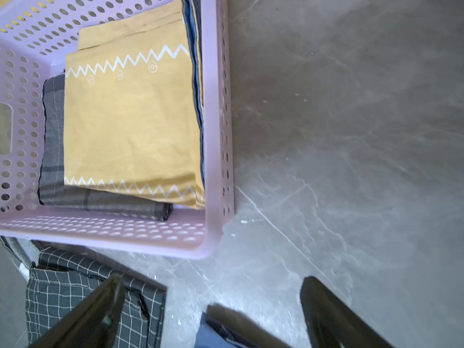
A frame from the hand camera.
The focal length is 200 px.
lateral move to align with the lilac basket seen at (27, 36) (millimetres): 259 left
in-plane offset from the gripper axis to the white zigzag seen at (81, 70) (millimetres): 173 left; 88 up
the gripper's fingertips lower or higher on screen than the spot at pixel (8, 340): higher
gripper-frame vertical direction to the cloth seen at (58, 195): down
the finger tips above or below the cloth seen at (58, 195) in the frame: below
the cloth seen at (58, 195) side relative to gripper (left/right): left
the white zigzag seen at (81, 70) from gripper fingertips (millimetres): 301
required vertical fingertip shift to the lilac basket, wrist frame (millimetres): 127 up
